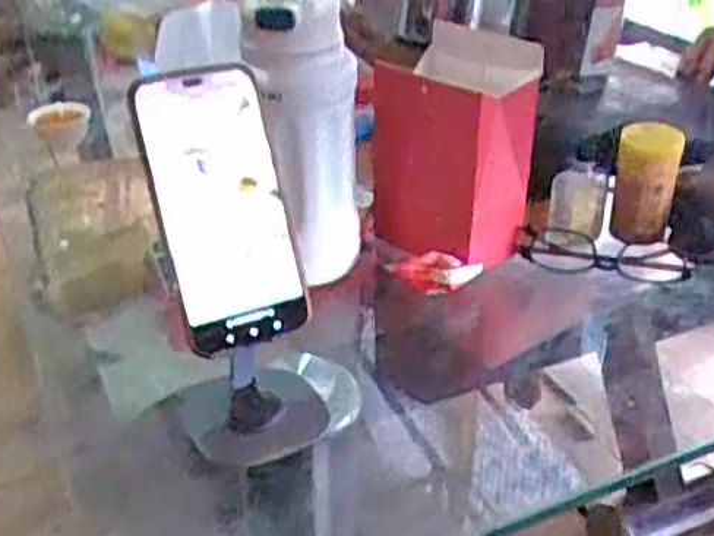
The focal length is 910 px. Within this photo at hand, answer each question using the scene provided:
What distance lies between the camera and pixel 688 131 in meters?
0.71

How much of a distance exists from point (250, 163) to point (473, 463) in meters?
0.80

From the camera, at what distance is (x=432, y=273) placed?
66.6 cm

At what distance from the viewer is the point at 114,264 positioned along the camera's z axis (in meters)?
0.91

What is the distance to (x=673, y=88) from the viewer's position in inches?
29.12

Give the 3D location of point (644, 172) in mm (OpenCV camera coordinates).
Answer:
(221, -74, 690)

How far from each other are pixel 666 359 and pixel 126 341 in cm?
73.8

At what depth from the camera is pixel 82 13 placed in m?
1.25

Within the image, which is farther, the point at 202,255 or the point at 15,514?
the point at 15,514

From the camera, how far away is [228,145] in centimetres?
51.1

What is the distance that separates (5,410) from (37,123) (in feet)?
1.63

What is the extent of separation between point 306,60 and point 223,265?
0.13 m

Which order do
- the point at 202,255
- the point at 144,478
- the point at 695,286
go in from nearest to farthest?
the point at 202,255
the point at 695,286
the point at 144,478

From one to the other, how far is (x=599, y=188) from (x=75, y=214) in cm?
68.3

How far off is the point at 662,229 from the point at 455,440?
548 mm

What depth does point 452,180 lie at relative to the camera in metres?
0.74

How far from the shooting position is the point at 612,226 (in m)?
0.74

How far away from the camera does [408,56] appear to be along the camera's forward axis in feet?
2.38

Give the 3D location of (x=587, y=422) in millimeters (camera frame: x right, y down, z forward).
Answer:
(310, 208, 1212)

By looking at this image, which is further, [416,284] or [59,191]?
[59,191]

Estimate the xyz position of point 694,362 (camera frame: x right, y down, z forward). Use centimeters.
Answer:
(46.6, 13.1, 124.0)

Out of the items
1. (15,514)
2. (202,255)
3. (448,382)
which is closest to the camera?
(202,255)
